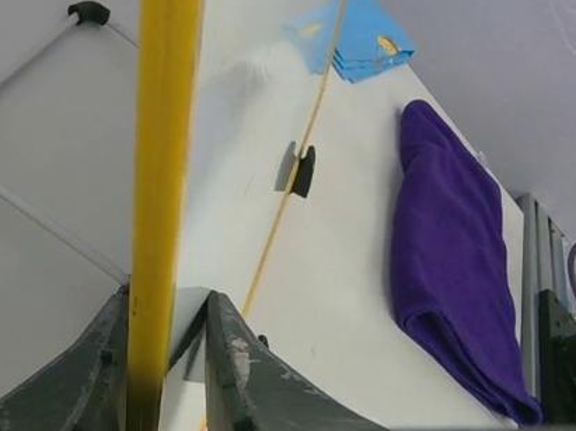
Which is farther from the spot the photo was taken from, the spot at x=435, y=332 or the spot at x=383, y=163?

the spot at x=383, y=163

Give me the depth of the spot at x=533, y=32. In millimeters, please.

approx. 754 millimeters

The spot at x=362, y=77 or the spot at x=502, y=195: which one is nearer the camera?

the spot at x=362, y=77

How far away does the spot at x=13, y=367 sit from the point where this was shot? In millimeters, please.

approx. 199 millimeters

Please report the distance between the lens and the spot at x=384, y=129. In millimeters, please.

approx. 577 millimeters

How far would I have to move to get from the spot at x=435, y=332 to the spot at x=502, y=195 in a straight line? In millimeters, please.

approx. 356 millimeters

